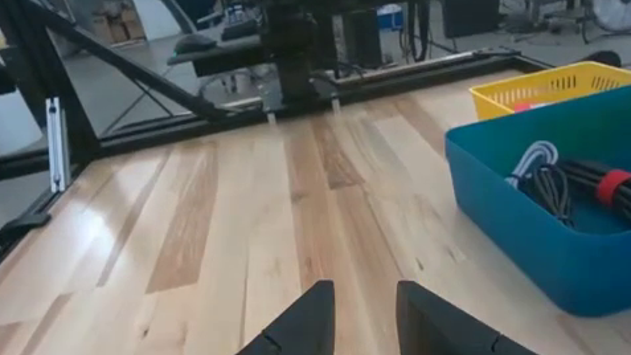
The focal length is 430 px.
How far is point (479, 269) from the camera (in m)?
0.319
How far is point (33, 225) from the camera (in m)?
0.518
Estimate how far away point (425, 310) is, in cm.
8.6
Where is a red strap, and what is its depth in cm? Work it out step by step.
Position in the image: (617, 175)
Edges: (601, 200), (621, 171)
Apparent size = sqrt((621 - 601)**2 + (200 - 171)**2) = 35 px
True size ~ 2.7 cm
Depth = focal length * true size / apparent size = 430 * 2.7 / 35 = 33.2 cm
